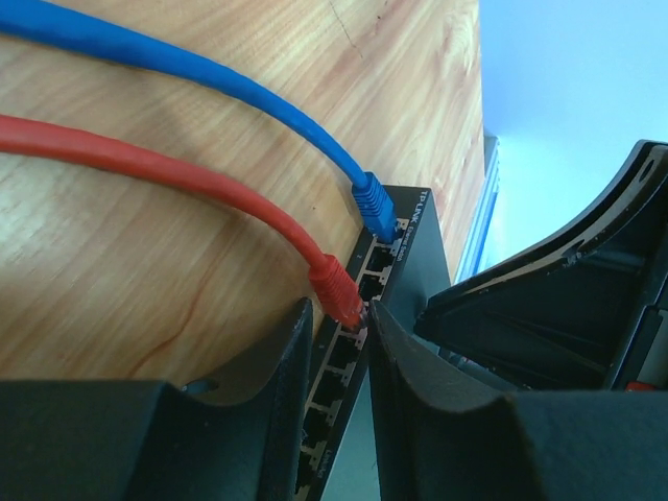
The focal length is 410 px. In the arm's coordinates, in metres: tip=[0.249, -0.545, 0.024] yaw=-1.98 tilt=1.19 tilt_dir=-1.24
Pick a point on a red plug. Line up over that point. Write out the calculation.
Red plug: pixel (335, 287)
Where the gripper would land: (338, 309)
Gap right in the picture ~ -0.005 m
Gap up in the picture ~ 0.010 m
Picture right, in the arm's axes = (cos(yaw), sin(yaw)) = (cos(-1.98), sin(-1.98)) = (-0.398, -0.917)
Picture up, in the arm's axes = (-sin(yaw), cos(yaw)) = (0.917, -0.398)
Move = gap right * picture right + gap up * picture up = -0.005 * (-0.398, -0.917) + 0.010 * (0.917, -0.398) = (0.011, 0.001) m
Goal = tip + move = (0.249, -0.545) + (0.011, 0.001) = (0.260, -0.544) m
Distance to move = sqrt(0.011**2 + 0.001**2) = 0.011 m
Already lined up (within 0.02 m)? 0.011 < 0.02, so yes
